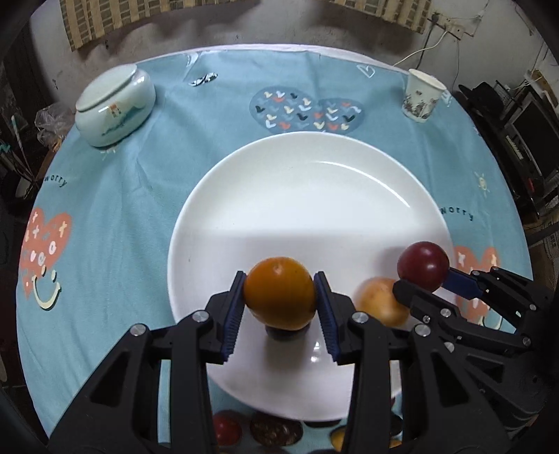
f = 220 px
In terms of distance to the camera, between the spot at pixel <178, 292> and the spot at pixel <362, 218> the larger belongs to the spot at pixel <362, 218>.
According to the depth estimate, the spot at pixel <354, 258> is 18.1cm from the camera.
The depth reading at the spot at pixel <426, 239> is 18.0cm.
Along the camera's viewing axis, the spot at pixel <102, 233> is 17.2cm out.
